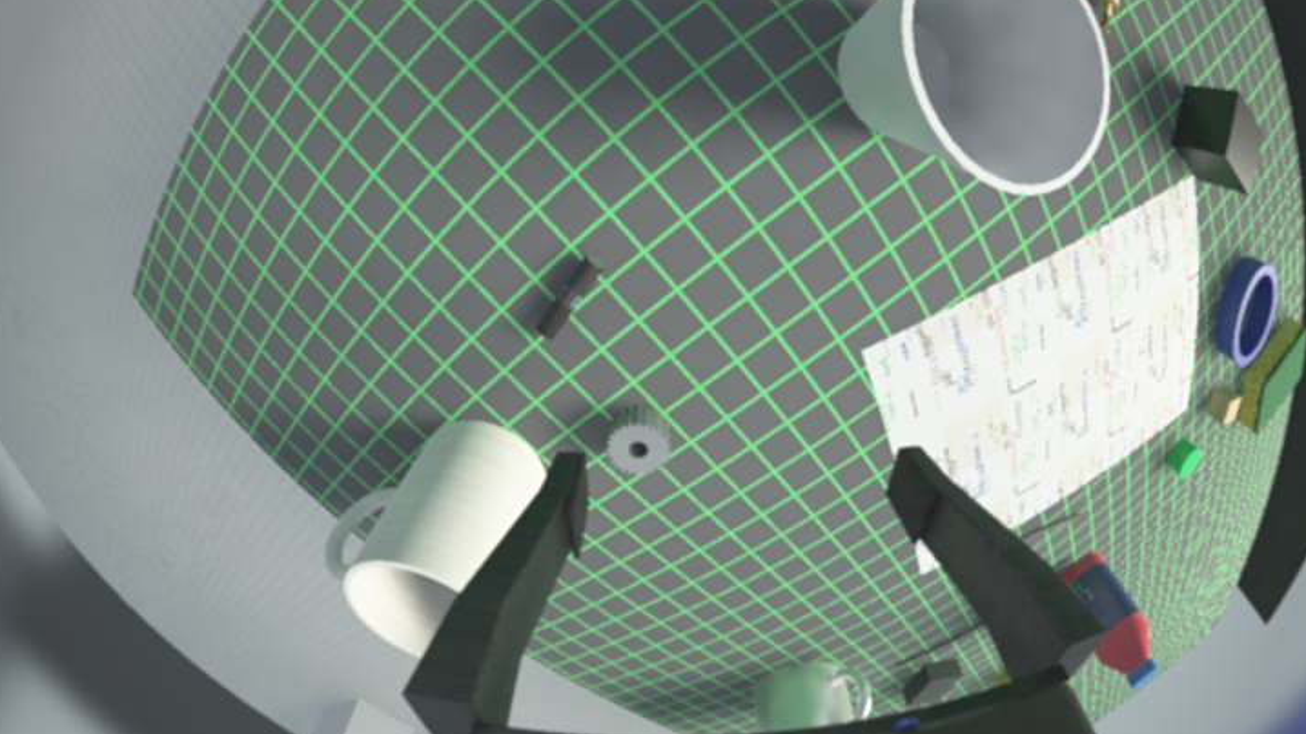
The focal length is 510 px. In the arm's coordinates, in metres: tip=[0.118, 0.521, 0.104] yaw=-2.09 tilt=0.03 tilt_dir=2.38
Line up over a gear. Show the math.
Gear: at (638, 428)
Spot straight below the gripper: (717, 349)
Error right in the picture ≈ -0.039 m
Error up in the picture ≈ -0.035 m
Picture right, in the arm's axes = (cos(yaw), sin(yaw)) = (cos(-2.09), sin(-2.09)) = (-0.496, -0.868)
Picture up, in the arm's axes = (-sin(yaw), cos(yaw)) = (0.868, -0.496)
Move = error right × picture right + error up × picture up = -0.039 × (-0.496, -0.868) + (-0.035) × (0.868, -0.496) = (-0.011, 0.051) m
Goal = tip + move = (0.118, 0.521) + (-0.011, 0.051) = (0.107, 0.572) m
Length of the move = √((-0.011)² + 0.051²) = 0.052 m
Lined up to begin with (within 0.02 m)? 0.052 ≥ 0.02, so no
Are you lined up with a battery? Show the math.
Battery: at (569, 297)
Spot straight below the gripper: (717, 349)
Error right in the picture ≈ -0.070 m
Error up in the picture ≈ 0.030 m
Picture right, in the arm's axes = (cos(yaw), sin(yaw)) = (cos(-2.09), sin(-2.09)) = (-0.496, -0.868)
Picture up, in the arm's axes = (-sin(yaw), cos(yaw)) = (0.868, -0.496)
Move = error right × picture right + error up × picture up = -0.070 × (-0.496, -0.868) + 0.030 × (0.868, -0.496) = (0.061, 0.046) m
Goal = tip + move = (0.118, 0.521) + (0.061, 0.046) = (0.179, 0.567) m
Length of the move = √(0.061² + 0.046²) = 0.076 m
Lined up (within 0.02 m)? 0.076 ≥ 0.02, so no
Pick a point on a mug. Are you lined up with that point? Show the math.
Mug: at (434, 529)
Spot straight below the gripper: (717, 349)
Error right in the picture ≈ -0.124 m
Error up in the picture ≈ -0.045 m
Picture right, in the arm's axes = (cos(yaw), sin(yaw)) = (cos(-2.09), sin(-2.09)) = (-0.496, -0.868)
Picture up, in the arm's axes = (-sin(yaw), cos(yaw)) = (0.868, -0.496)
Move = error right × picture right + error up × picture up = -0.124 × (-0.496, -0.868) + (-0.045) × (0.868, -0.496) = (0.022, 0.130) m
Goal = tip + move = (0.118, 0.521) + (0.022, 0.130) = (0.140, 0.651) m
Length of the move = √(0.022² + 0.130²) = 0.132 m
Lined up (within 0.02 m)? 0.132 ≥ 0.02, so no
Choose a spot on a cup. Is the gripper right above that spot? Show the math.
Cup: at (984, 62)
Spot straight below the gripper: (717, 349)
Error right in the picture ≈ 0.110 m
Error up in the picture ≈ 0.149 m
Picture right, in the arm's axes = (cos(yaw), sin(yaw)) = (cos(-2.09), sin(-2.09)) = (-0.496, -0.868)
Picture up, in the arm's axes = (-sin(yaw), cos(yaw)) = (0.868, -0.496)
Move = error right × picture right + error up × picture up = 0.110 × (-0.496, -0.868) + 0.149 × (0.868, -0.496) = (0.075, -0.169) m
Goal = tip + move = (0.118, 0.521) + (0.075, -0.169) = (0.193, 0.352) m
Length of the move = √(0.075² + (-0.169)²) = 0.185 m
Lined up (within 0.02 m)? 0.185 ≥ 0.02, so no
